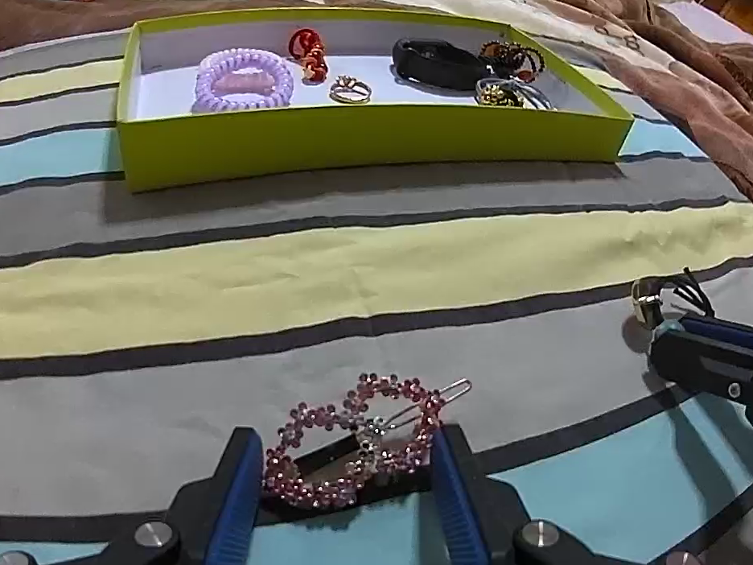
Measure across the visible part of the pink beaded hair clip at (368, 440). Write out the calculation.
Actual size ~ 2.5 cm
Edges: (345, 392), (387, 479)
Size in the image = sqrt((387 - 345)**2 + (479 - 392)**2) = 97 px
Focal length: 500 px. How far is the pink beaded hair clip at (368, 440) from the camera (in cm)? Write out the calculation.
Distance = focal length * actual size / size in the image = 500 * 2.5 / 97 = 12.9 cm
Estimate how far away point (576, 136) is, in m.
0.24
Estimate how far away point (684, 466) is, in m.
0.14
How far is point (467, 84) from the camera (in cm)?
28.3
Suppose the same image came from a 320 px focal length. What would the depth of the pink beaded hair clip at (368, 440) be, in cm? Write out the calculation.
Distance = focal length * actual size / size in the image = 320 * 2.5 / 97 = 8.2 cm
